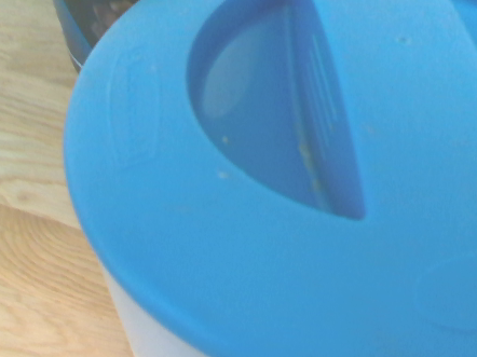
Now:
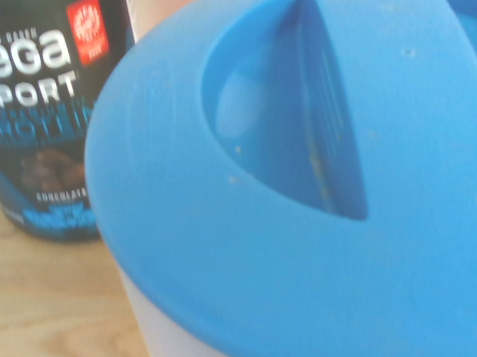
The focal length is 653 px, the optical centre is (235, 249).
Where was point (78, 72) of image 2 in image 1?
out of view
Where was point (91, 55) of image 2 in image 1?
out of view
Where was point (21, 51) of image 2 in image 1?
out of view
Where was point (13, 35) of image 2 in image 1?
out of view
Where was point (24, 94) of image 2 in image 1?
out of view
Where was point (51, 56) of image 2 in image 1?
out of view
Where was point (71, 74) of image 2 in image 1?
out of view
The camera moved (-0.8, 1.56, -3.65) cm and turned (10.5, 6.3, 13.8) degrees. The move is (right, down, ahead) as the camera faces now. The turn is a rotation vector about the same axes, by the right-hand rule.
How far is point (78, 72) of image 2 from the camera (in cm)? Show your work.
In image 1: out of view, so can't triangulate
Depth by eye ~ 37.8 cm
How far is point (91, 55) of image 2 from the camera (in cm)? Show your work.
In image 1: out of view, so can't triangulate
Depth by eye ~ 37.7 cm
